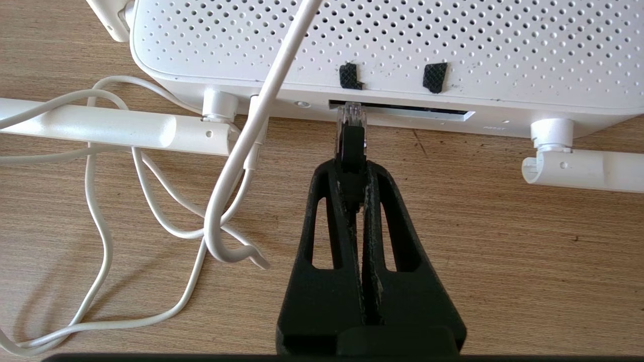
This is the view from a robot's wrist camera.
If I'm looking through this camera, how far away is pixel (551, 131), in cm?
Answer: The depth is 12.2cm.
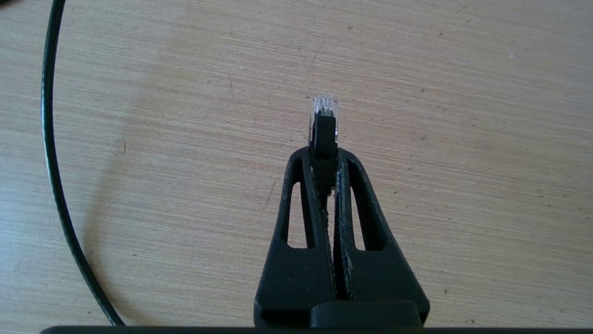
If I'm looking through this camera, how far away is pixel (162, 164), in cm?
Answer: The depth is 20.9cm.
